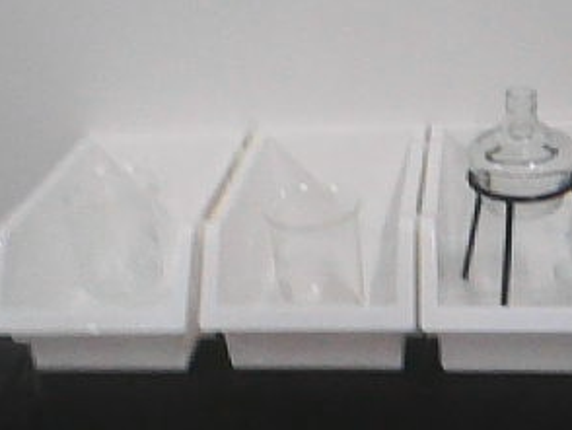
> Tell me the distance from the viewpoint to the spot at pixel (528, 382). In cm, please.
It's roughly 68.2 cm from the lens.
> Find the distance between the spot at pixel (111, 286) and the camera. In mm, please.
About 842 mm from the camera.
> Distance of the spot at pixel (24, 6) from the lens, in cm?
Roughly 84.7 cm from the viewpoint.
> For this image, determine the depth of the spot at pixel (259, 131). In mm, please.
Approximately 861 mm.
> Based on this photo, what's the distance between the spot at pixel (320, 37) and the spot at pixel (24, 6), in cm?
Roughly 26.0 cm.
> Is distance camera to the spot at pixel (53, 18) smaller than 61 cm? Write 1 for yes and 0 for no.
0
